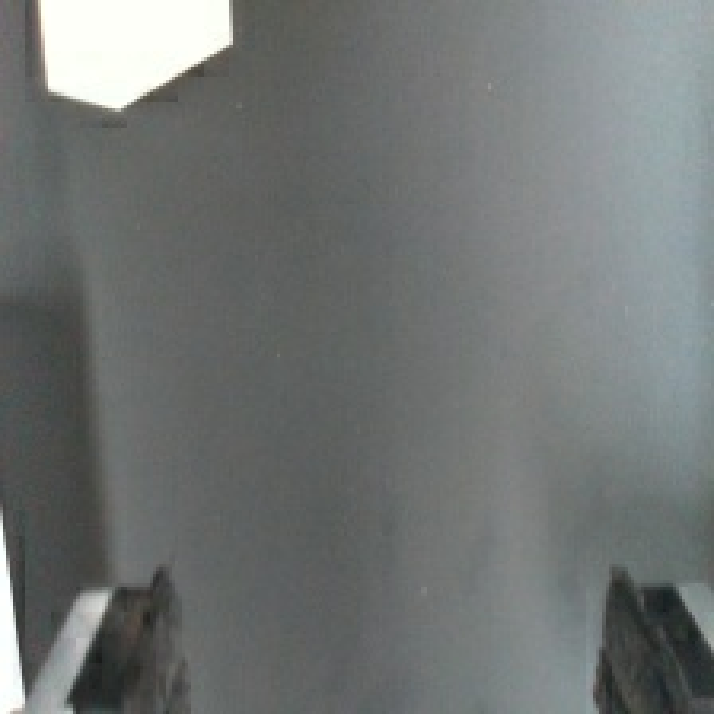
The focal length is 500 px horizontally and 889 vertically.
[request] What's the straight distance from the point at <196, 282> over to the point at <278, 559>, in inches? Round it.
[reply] Best guess: 2 in.
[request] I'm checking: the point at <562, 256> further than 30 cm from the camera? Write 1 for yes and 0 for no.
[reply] 0
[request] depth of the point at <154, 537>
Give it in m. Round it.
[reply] It's about 0.16 m away.
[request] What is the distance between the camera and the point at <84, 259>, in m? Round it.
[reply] The depth is 0.15 m.
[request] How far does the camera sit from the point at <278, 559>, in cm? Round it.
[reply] It's roughly 16 cm from the lens.
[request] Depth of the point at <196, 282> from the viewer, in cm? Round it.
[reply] Somewhere near 16 cm.
